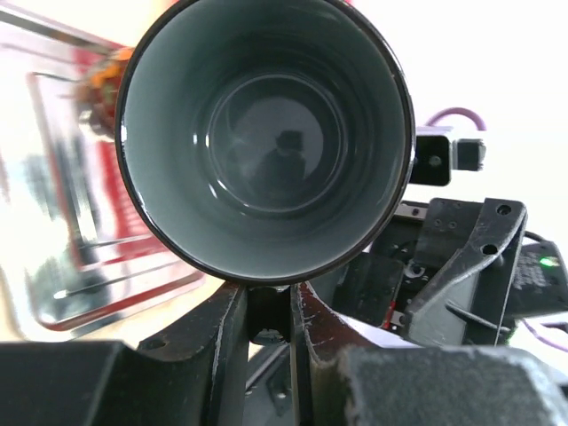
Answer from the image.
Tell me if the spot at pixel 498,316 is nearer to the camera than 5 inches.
No

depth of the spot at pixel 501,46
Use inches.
26.5 inches

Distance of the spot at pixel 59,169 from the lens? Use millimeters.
367 millimeters

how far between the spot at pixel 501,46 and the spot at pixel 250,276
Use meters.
0.789 meters

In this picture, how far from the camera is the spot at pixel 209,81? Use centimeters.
13.2 centimeters

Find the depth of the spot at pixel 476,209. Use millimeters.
228 millimeters

